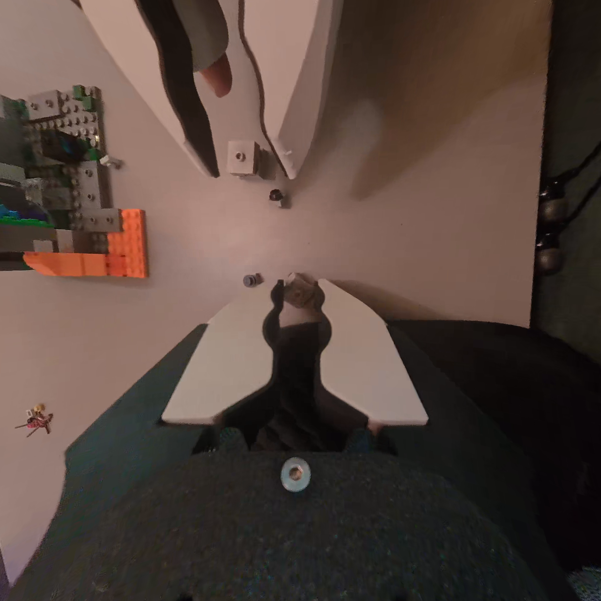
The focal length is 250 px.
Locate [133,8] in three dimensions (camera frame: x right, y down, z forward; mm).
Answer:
(-49, -85, 73)

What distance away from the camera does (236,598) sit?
36 millimetres

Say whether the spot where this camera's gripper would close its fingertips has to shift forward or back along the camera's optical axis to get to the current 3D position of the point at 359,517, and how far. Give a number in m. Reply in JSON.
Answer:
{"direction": "back", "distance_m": 0.100}

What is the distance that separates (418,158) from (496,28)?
0.054 meters

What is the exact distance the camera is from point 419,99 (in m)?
0.118

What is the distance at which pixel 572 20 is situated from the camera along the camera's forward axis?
96 millimetres

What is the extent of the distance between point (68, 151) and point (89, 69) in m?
0.058

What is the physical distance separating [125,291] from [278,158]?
16.9 cm

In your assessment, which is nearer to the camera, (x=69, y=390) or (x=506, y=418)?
(x=506, y=418)

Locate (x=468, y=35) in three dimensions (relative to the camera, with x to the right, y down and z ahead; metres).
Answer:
(0.073, -0.115, 0.109)

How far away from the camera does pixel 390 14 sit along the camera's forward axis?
0.383ft

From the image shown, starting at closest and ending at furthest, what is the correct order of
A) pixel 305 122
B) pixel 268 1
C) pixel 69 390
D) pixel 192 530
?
pixel 192 530, pixel 268 1, pixel 305 122, pixel 69 390

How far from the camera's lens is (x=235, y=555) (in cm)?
3.9

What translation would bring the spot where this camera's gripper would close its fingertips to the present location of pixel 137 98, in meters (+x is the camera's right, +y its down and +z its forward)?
(-0.106, -0.124, 0.022)

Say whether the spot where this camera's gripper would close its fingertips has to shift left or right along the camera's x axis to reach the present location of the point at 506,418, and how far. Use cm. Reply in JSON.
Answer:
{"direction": "right", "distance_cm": 9.1}

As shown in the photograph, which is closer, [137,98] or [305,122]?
[305,122]

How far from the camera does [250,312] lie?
9.9 centimetres

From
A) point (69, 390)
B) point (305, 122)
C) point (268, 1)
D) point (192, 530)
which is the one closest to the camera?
point (192, 530)

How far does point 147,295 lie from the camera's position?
7.48 inches

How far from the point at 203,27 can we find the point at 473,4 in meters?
0.113

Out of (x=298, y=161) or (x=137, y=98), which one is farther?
(x=137, y=98)

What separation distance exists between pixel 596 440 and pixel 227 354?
14.9cm

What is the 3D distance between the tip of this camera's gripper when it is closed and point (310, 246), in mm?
23

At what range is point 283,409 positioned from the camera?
14.6cm

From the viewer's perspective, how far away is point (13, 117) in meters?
0.191

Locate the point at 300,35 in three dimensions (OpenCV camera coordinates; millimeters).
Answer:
(0, -70, 66)

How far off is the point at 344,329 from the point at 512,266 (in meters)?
0.090
